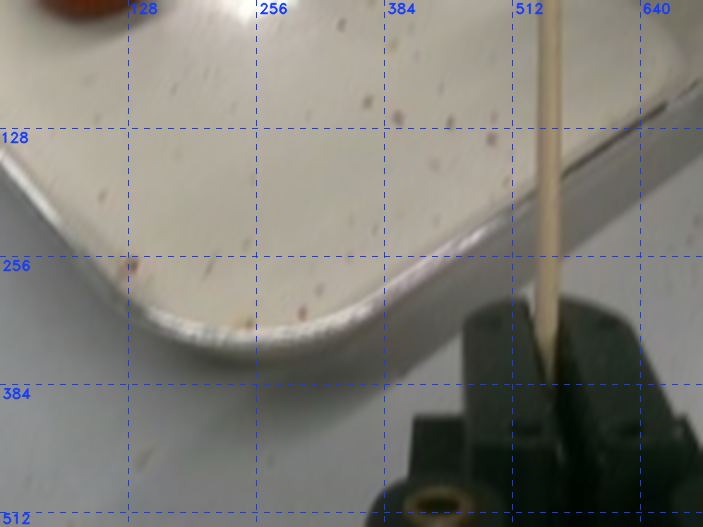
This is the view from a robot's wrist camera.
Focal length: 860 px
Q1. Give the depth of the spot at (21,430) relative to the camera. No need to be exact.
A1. 14 centimetres

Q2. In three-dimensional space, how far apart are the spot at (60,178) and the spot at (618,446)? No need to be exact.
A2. 13 centimetres

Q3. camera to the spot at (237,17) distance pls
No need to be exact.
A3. 20 centimetres

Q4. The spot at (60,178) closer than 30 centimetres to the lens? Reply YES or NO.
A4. YES

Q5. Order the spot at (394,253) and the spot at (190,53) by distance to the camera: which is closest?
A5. the spot at (394,253)

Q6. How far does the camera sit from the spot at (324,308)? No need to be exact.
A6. 15 centimetres

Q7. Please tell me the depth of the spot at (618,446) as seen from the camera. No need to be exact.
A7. 7 centimetres

